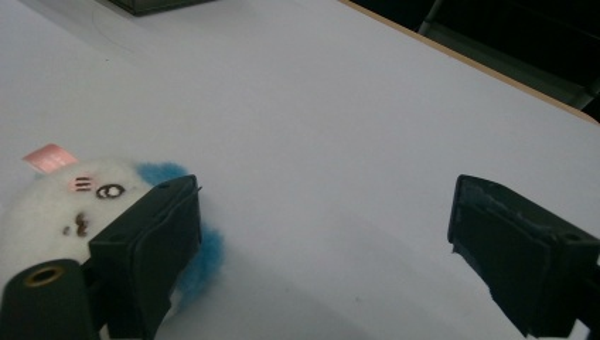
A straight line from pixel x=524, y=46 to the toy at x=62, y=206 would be 173 centimeters long.
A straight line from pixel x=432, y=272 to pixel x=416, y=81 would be 21 centimeters long.
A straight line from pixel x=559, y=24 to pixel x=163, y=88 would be 168 centimeters long.
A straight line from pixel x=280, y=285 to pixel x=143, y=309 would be 7 centimeters long.
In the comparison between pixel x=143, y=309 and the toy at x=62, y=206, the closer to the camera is pixel x=143, y=309.
